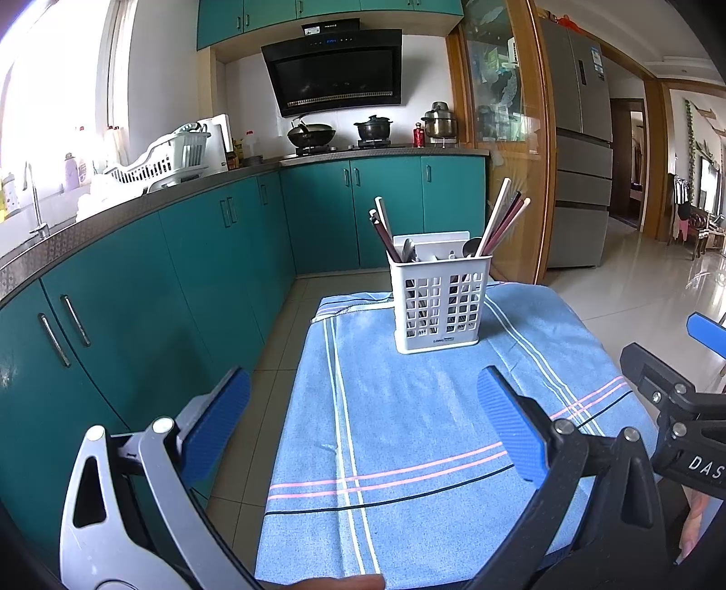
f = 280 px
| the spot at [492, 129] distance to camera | 1.4 meters |
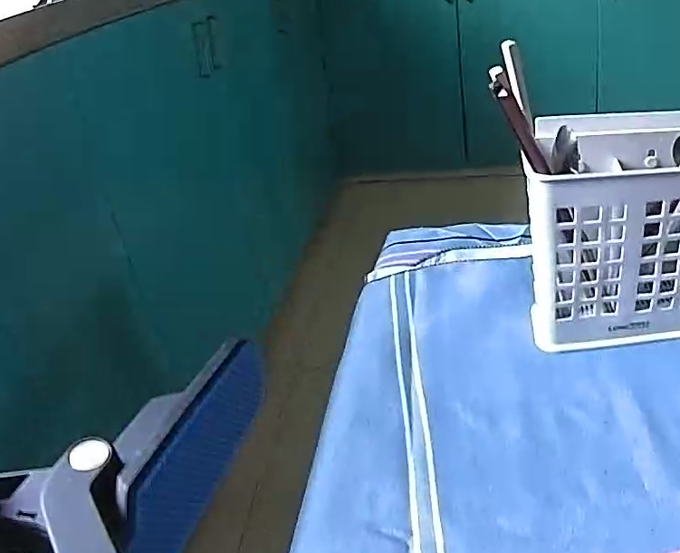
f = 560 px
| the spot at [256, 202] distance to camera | 1.2 meters |
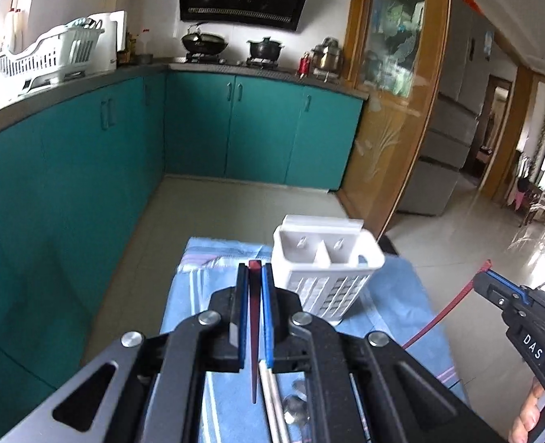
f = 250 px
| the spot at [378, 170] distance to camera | 1.4 meters |
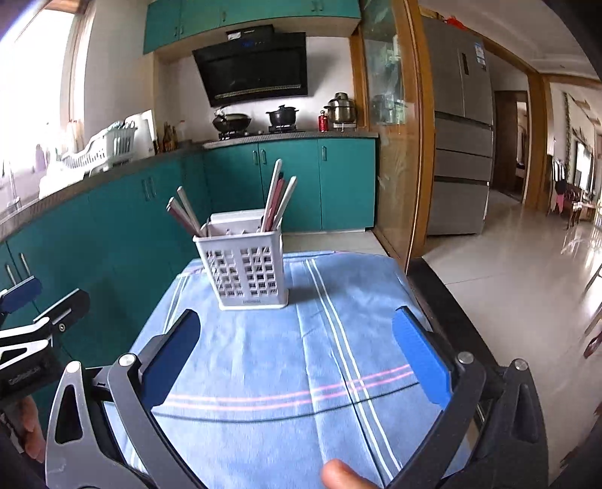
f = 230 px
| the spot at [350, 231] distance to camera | 1.8 meters |
